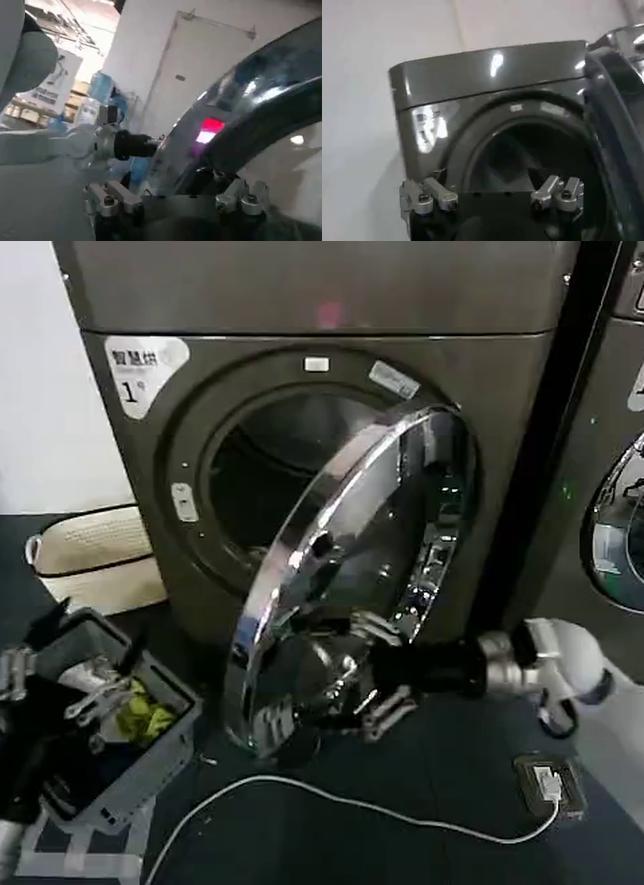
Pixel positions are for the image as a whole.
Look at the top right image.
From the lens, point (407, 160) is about 53.5 centimetres away.
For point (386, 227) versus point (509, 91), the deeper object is point (386, 227).
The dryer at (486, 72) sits 59.6 centimetres from the camera.
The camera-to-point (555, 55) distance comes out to 67.7 centimetres.
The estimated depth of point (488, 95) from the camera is 57.6 centimetres.
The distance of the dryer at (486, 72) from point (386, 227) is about 90.4 centimetres.
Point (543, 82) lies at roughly 63.7 centimetres from the camera.
